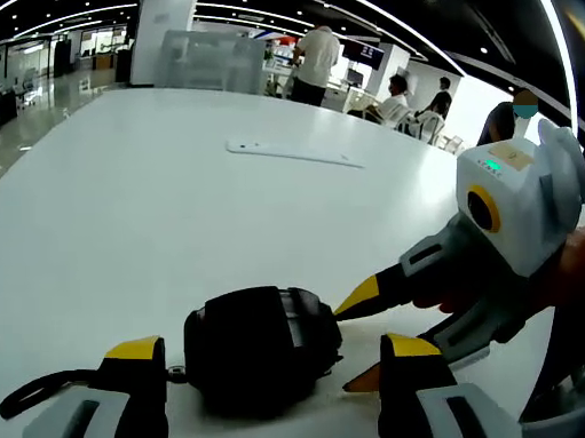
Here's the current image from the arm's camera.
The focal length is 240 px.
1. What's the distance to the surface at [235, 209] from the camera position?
Depth: 11.2 inches.
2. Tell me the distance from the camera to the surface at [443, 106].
About 121.7 inches from the camera.
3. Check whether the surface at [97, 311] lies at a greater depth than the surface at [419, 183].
No
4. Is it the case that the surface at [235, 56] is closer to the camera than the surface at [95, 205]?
No
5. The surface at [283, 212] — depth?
12.1 inches, roughly.
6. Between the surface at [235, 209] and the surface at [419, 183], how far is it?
Approximately 20.0 inches.
